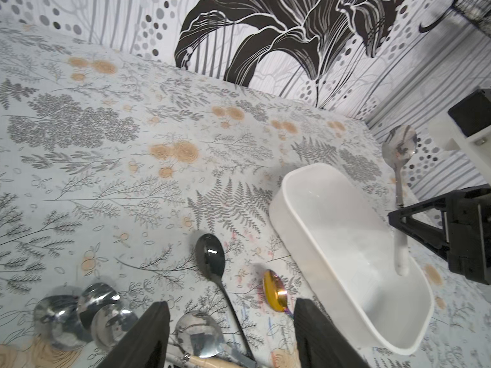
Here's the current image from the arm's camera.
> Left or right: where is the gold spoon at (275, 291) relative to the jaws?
Right.
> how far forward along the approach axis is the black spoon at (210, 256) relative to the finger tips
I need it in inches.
About 5.1 in.
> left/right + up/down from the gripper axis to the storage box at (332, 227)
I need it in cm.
Right by 18.8 cm; down by 14.8 cm.
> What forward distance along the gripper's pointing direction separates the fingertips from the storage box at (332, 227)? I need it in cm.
About 25.4 cm.
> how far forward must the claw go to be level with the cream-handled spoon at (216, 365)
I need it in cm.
About 5.5 cm.
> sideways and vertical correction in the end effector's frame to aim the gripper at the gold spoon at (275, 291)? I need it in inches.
Right by 2.3 in; down by 5.5 in.
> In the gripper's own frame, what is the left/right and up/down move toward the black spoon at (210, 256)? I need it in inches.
Left by 0.9 in; down by 3.8 in.
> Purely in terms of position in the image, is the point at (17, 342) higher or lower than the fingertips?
Lower.
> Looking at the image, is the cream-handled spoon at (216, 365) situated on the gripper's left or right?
Left.
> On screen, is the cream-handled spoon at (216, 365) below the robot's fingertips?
Yes.
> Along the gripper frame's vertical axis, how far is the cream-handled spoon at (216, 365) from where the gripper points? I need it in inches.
Down by 6.3 in.
